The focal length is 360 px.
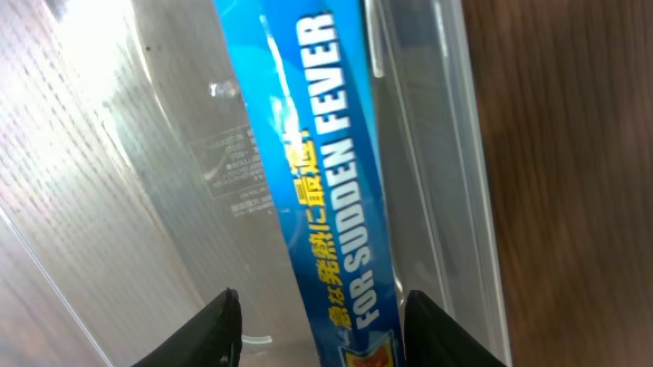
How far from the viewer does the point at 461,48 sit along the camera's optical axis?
0.168 m

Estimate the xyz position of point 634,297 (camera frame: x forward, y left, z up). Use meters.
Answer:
(0.230, -0.196, -0.073)

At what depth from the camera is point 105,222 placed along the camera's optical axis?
179mm

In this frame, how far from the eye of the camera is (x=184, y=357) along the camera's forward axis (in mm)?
60

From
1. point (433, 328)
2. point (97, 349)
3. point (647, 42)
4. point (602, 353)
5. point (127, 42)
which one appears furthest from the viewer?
point (602, 353)

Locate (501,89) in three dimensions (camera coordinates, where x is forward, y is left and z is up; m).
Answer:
(0.176, -0.085, 0.045)

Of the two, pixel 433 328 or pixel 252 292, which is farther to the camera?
pixel 252 292

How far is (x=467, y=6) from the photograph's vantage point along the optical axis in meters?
0.162

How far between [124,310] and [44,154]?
0.092 metres

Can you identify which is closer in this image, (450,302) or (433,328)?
(433,328)

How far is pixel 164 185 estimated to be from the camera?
0.176 meters

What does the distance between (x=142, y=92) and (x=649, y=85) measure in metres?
0.245

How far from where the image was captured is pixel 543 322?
23.0 cm

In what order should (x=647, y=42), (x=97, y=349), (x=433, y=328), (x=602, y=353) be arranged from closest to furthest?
(x=433, y=328) < (x=647, y=42) < (x=97, y=349) < (x=602, y=353)

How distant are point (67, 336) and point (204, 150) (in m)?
0.138

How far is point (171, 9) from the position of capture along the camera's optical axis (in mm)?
150

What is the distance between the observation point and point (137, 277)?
7.53 inches

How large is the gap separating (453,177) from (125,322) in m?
0.198

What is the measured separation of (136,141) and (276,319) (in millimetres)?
123

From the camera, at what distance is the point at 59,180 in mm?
170

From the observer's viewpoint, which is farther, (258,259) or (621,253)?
(621,253)

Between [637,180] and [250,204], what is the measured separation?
0.212 metres

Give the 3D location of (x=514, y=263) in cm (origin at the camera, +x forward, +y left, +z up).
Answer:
(21.2, -11.0, -4.7)
